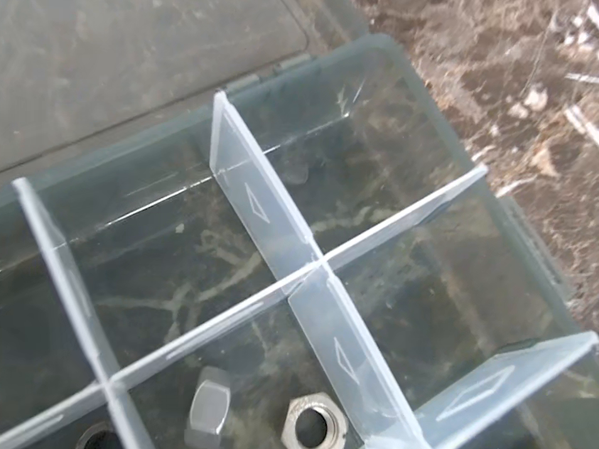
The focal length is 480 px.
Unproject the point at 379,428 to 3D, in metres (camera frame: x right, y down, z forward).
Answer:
(0.027, 0.067, 0.166)

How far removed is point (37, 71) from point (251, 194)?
12.0 cm

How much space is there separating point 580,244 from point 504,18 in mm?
127

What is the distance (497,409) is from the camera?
14.7 cm

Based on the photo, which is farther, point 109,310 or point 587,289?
point 587,289

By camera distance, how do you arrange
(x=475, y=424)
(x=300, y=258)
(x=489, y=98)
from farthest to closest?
(x=489, y=98) → (x=300, y=258) → (x=475, y=424)

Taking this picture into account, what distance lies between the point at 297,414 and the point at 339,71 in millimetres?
127

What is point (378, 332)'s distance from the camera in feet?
0.679

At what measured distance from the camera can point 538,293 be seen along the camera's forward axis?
0.181 metres

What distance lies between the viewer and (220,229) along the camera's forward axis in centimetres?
20.6

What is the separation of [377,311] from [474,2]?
7.16 inches

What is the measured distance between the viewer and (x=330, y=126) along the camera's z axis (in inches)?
9.22

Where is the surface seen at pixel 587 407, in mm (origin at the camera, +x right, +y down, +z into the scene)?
(105, 63, 179)

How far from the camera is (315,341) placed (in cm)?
19.2

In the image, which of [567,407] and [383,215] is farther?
[383,215]

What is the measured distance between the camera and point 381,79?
0.203m

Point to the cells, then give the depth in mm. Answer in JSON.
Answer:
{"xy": [155, 262], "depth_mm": 196}

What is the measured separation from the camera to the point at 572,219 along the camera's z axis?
250 mm
